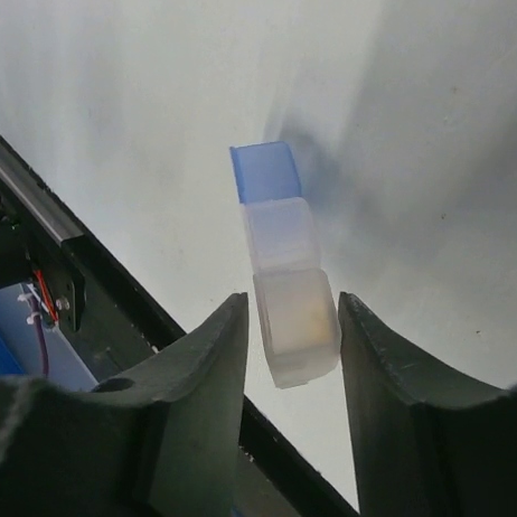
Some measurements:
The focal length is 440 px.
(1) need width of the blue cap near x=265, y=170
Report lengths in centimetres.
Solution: Looks like 2.3 cm.
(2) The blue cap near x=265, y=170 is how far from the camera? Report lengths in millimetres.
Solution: Its depth is about 162 mm.
